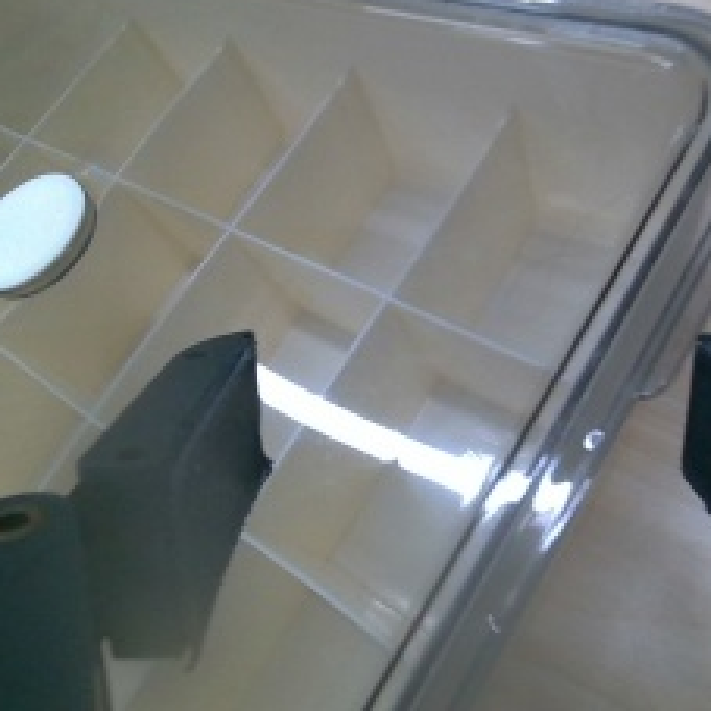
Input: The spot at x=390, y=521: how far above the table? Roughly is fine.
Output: Approx. 0 inches.
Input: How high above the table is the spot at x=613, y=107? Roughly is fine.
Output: Approx. 2 inches.
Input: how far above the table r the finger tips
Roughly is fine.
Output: Approx. 3 inches.
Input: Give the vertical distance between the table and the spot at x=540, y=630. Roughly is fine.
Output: Approx. 0 inches.
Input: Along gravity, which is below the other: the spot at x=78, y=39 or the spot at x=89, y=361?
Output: The spot at x=89, y=361.
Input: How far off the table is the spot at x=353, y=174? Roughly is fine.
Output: Approx. 1 inch.
